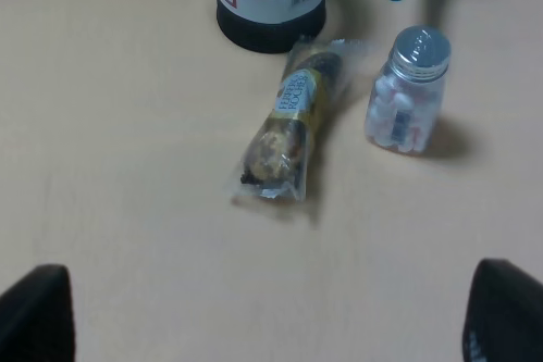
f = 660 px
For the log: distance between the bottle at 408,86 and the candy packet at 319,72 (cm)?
Looks like 6.6 cm.
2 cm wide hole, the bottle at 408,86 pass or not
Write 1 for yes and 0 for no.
0
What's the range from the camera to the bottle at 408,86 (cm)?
About 37.4 cm from the camera.
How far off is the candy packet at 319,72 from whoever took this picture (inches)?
16.5 in, roughly.
